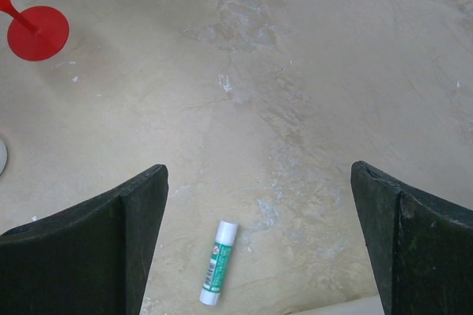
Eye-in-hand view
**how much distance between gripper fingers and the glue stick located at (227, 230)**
19 centimetres

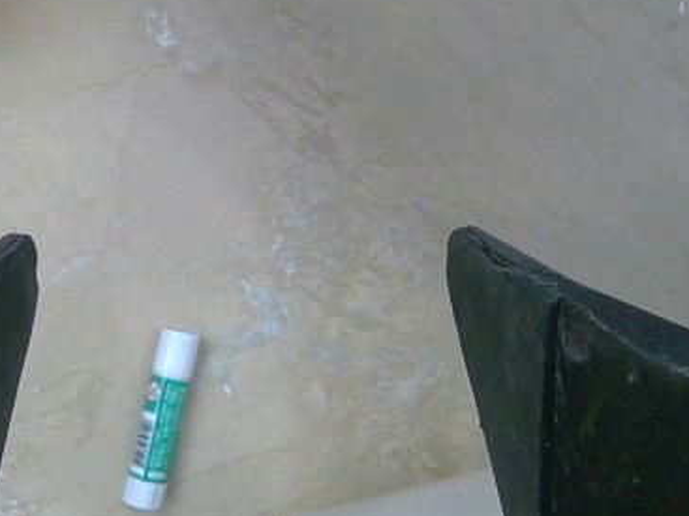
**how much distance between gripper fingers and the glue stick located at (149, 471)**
23 centimetres

